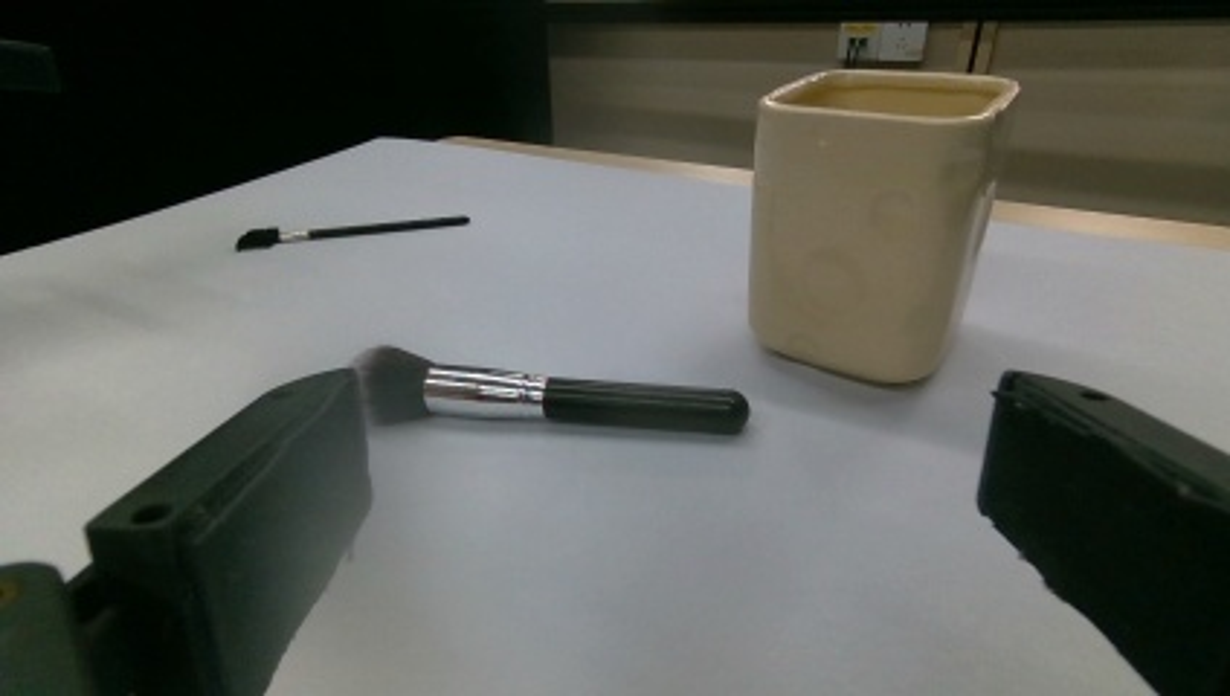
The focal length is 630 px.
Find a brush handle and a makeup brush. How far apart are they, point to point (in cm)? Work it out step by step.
Brush handle: pixel (654, 407), depth ≈ 24.2 cm
Makeup brush: pixel (413, 387), depth ≈ 25.5 cm
Gap across the image ≈ 9.7 cm
Depth gap = 25.5 − 24.2 = 1.3 cm
Straight-line distance = √(gap across the image² + depth gap²) = √(9.7² + 1.3²) = 9.8 cm
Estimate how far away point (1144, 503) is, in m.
0.066
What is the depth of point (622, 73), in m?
1.657
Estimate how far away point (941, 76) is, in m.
0.258
